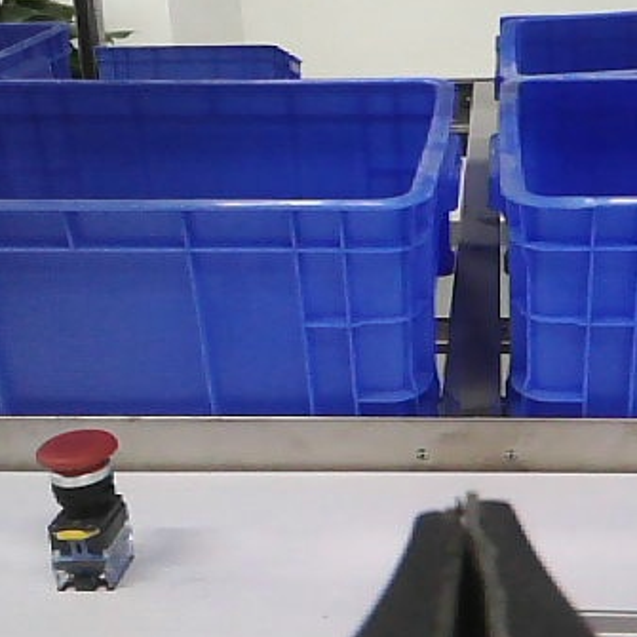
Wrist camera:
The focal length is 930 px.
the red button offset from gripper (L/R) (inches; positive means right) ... -7.3
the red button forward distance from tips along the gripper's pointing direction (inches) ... 12.4
